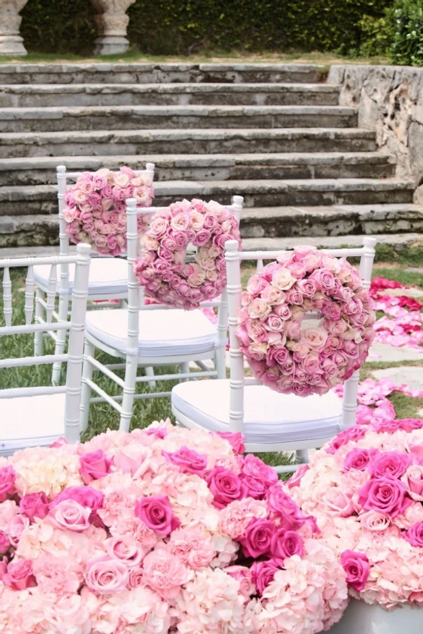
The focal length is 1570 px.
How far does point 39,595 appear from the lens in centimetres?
236

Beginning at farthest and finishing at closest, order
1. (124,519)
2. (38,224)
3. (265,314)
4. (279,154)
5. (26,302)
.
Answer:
(279,154), (38,224), (26,302), (265,314), (124,519)

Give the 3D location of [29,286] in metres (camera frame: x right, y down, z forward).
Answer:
(-0.70, -0.12, 6.07)

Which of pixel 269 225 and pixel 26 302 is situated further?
pixel 269 225

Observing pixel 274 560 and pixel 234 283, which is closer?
pixel 274 560

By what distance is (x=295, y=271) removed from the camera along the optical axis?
404 cm

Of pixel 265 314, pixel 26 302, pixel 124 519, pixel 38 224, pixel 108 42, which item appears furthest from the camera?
pixel 108 42

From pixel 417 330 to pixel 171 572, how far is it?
6848 mm

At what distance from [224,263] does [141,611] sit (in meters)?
3.64

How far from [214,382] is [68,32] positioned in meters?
13.1

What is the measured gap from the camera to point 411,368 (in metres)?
8.16

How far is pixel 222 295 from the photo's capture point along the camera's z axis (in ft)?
20.1

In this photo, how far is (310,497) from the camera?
125 inches

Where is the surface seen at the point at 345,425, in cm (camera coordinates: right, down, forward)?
(41, 33, 478)

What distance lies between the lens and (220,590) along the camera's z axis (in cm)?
242

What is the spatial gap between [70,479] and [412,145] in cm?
1126

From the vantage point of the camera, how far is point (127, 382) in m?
6.25

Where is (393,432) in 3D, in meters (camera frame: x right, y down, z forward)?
(0.40, 0.25, 3.44)

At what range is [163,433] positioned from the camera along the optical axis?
3184 millimetres

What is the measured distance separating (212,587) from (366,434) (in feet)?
3.38

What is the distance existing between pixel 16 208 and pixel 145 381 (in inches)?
212

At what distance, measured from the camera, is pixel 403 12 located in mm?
14569

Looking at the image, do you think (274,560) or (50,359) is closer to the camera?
(274,560)
